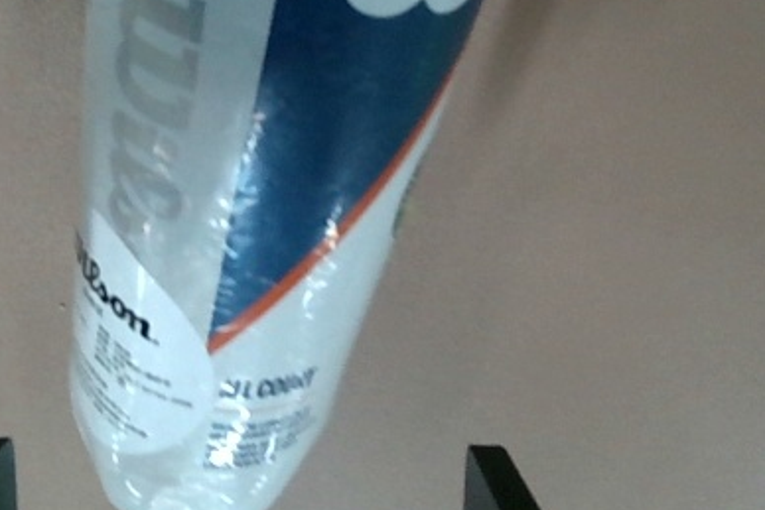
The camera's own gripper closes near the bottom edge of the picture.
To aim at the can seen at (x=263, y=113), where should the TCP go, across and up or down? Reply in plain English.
The alignment correction needed for the can seen at (x=263, y=113) in the end effector's frame is 6 mm to the right and 79 mm up.
